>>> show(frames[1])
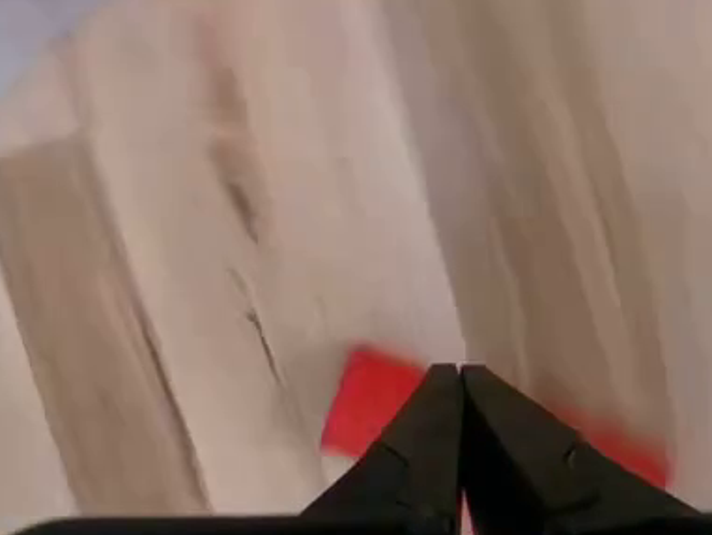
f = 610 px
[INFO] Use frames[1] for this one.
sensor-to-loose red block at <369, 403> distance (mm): 174
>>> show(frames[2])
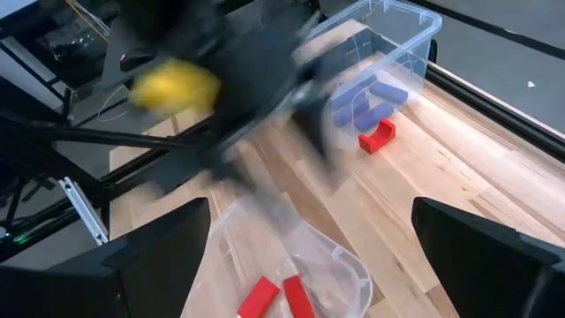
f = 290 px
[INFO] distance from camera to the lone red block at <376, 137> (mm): 521
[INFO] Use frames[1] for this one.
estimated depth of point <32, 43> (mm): 189
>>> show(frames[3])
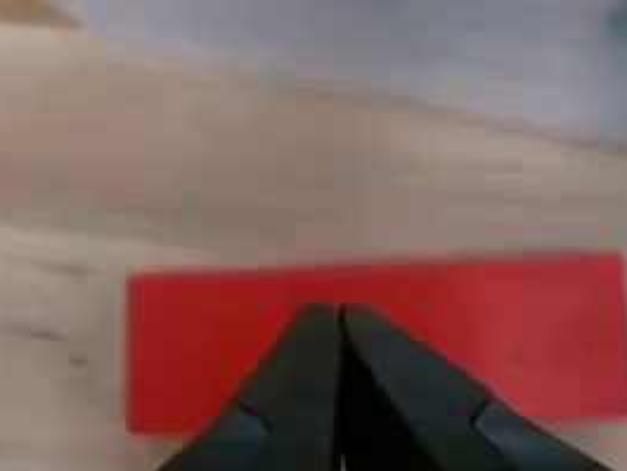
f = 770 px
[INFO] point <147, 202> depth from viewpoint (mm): 155
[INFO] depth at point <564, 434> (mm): 149
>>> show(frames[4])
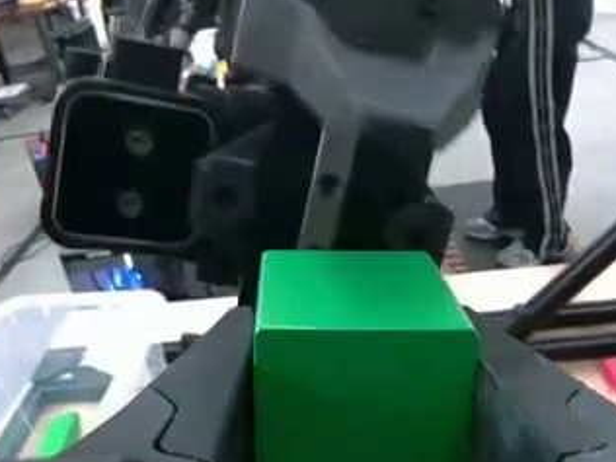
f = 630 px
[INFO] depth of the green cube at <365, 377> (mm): 78
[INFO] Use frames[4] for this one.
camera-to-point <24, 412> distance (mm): 633
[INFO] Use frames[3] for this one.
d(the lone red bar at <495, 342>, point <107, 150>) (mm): 85
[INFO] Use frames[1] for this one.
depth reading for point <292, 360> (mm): 178
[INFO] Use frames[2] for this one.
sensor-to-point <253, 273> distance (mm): 444
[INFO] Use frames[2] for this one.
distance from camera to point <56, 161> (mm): 541
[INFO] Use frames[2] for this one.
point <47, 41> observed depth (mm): 2691
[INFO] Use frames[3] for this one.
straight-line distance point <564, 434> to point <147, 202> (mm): 92
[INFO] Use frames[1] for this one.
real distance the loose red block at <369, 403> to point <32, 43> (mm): 145
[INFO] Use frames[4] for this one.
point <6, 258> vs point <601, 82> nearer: point <6, 258>
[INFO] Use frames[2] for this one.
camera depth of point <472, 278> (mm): 77
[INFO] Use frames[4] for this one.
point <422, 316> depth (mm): 81
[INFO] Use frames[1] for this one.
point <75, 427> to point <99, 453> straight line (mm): 11
